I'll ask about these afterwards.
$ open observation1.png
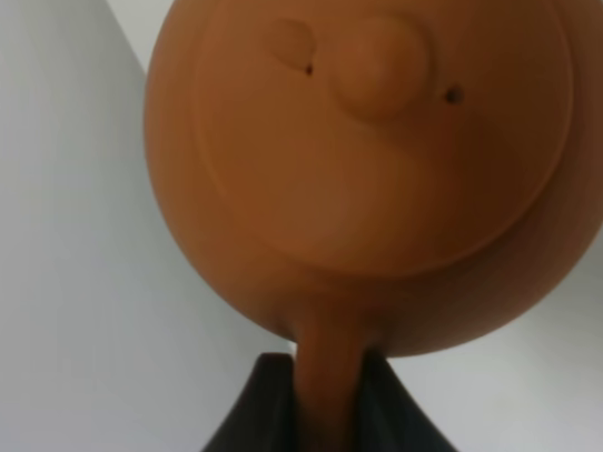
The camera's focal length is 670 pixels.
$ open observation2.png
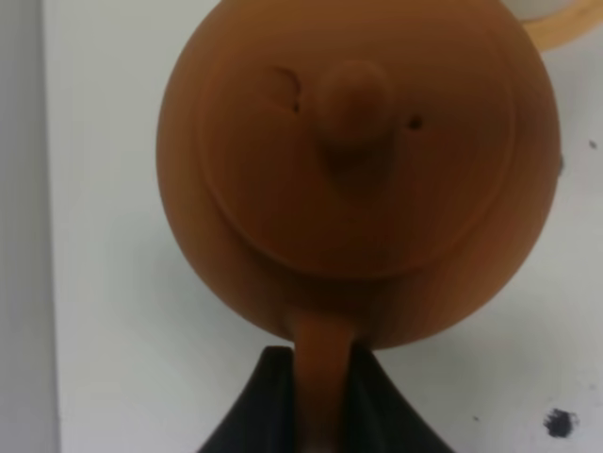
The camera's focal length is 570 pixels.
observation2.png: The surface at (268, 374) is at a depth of 4.1 inches.
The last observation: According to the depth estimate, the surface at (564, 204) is 7.4 inches from the camera.
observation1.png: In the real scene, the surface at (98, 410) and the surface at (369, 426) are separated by 13.8 inches, point to point.
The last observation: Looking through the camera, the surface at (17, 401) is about 14.4 inches away.
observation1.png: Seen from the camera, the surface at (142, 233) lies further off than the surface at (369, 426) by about 13.9 inches.
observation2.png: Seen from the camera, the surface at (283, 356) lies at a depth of 4.4 inches.
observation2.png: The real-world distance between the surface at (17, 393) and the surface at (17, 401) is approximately 0.2 inches.
